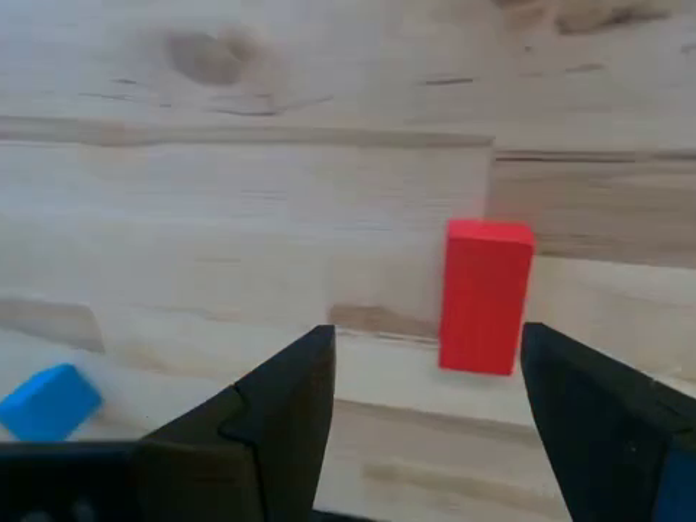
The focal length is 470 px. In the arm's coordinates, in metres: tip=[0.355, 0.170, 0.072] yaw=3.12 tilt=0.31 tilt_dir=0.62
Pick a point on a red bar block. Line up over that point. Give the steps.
Red bar block: pixel (490, 247)
Spot straight below the gripper: (464, 225)
Gap right in the image ≈ 0.010 m
Gap up in the image ≈ -0.005 m
Image right, in the arm's axes = (cos(yaw), sin(yaw)) = (cos(3.12), sin(3.12)) = (-1.000, 0.022)
Image up, in the arm's axes = (-sin(yaw), cos(yaw)) = (-0.022, -1.000)
Move = gap right × image right + gap up × image up = 0.010 × (-1.000, 0.022) + (-0.005) × (-0.022, -1.000) = (-0.010, 0.005) m
New position = tip + move = (0.355, 0.170) + (-0.010, 0.005) = (0.345, 0.175) m
Distance to move = √((-0.010)² + 0.005²) = 0.011 m
Lined up already (within 0.02 m)? 0.011 < 0.02, so yes
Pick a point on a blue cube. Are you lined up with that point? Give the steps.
Blue cube: pixel (55, 399)
Spot straight below the gripper: (464, 225)
Gap right in the image ≈ -0.205 m
Gap up in the image ≈ -0.117 m
Image right, in the arm's axes = (cos(yaw), sin(yaw)) = (cos(3.12), sin(3.12)) = (-1.000, 0.022)
Image up, in the arm's axes = (-sin(yaw), cos(yaw)) = (-0.022, -1.000)
Move = gap right × image right + gap up × image up = -0.205 × (-1.000, 0.022) + (-0.117) × (-0.022, -1.000) = (0.208, 0.112) m
New position = tip + move = (0.355, 0.170) + (0.208, 0.112) = (0.563, 0.282) m
Distance to move = √(0.208² + 0.112²) = 0.236 m
Lined up (within 0.02 m)? 0.236 ≥ 0.02, so no
